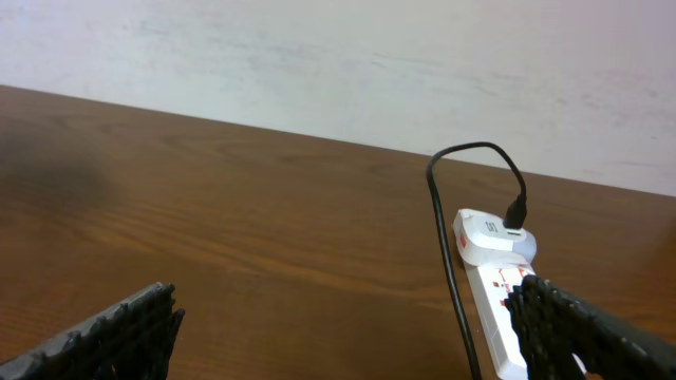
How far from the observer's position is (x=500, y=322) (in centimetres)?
27.8

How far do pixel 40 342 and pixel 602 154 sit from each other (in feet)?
2.54

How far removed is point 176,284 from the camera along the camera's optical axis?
0.999 ft

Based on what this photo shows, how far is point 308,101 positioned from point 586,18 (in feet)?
1.43

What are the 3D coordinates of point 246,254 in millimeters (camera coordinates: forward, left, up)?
(346, 89, -67)

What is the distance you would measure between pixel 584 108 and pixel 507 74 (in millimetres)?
141

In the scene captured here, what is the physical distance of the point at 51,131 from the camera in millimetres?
530

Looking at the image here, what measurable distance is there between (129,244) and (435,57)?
0.49 m

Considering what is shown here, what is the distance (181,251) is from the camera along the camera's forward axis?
34.0 cm

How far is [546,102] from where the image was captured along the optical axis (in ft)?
1.82

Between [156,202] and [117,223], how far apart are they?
0.163 ft

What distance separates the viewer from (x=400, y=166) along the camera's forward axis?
0.56m

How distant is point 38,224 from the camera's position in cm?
35.1

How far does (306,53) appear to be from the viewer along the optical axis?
55.6 cm

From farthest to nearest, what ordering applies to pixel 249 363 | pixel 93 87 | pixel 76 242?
pixel 93 87
pixel 76 242
pixel 249 363

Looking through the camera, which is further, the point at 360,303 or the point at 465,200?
the point at 465,200

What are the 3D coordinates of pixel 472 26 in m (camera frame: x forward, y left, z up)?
(0.516, -0.209, 0.245)

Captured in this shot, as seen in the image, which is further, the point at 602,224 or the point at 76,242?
the point at 602,224

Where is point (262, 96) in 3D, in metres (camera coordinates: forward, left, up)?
(0.600, 0.127, 0.161)

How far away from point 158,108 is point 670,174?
3.002ft

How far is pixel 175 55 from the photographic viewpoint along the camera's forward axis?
580mm

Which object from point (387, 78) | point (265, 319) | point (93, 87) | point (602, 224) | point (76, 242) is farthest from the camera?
point (93, 87)

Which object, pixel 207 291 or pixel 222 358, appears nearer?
pixel 222 358
